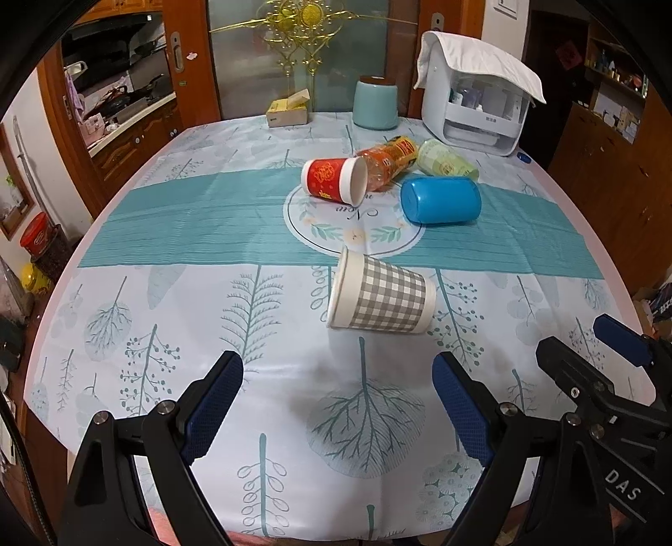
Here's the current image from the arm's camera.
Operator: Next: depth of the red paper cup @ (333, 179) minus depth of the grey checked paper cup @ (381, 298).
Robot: 114 mm
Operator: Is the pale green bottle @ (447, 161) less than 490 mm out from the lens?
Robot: Yes
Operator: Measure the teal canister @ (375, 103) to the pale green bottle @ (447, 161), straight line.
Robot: 269 mm
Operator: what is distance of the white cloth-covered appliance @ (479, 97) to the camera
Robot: 416 mm
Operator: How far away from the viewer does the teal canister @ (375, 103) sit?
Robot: 486 mm
